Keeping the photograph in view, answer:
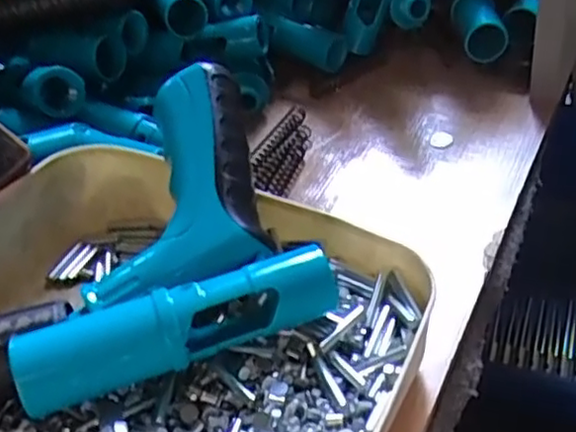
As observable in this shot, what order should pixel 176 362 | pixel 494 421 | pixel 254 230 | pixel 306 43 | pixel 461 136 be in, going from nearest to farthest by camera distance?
pixel 176 362 → pixel 254 230 → pixel 461 136 → pixel 306 43 → pixel 494 421

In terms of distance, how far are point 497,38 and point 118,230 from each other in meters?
0.280

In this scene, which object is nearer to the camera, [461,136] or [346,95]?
[461,136]

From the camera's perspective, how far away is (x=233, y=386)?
10.10 inches

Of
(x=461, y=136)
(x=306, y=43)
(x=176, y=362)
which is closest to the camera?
(x=176, y=362)

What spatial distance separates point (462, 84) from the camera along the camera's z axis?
489 mm

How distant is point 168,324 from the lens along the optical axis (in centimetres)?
24.8

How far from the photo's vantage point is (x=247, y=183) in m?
0.302

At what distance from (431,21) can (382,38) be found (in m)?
0.040

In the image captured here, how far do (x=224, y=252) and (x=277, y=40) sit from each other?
273 mm

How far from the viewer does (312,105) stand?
0.503 metres

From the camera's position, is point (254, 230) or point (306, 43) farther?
point (306, 43)

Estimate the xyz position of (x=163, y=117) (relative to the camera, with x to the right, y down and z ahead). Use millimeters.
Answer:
(-58, -46, 320)

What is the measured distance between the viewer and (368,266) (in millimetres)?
301

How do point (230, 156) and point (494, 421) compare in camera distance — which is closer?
point (230, 156)

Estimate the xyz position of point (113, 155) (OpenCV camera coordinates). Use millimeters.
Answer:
(-93, -32, 364)

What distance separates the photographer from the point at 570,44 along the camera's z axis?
0.667 m

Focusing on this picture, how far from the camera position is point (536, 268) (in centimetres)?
83.3

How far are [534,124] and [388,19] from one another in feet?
0.500

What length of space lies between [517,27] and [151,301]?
336 mm

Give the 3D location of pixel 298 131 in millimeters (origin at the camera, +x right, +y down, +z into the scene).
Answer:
(7, -57, 454)

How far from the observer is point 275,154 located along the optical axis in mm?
433

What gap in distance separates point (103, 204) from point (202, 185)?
0.336 ft
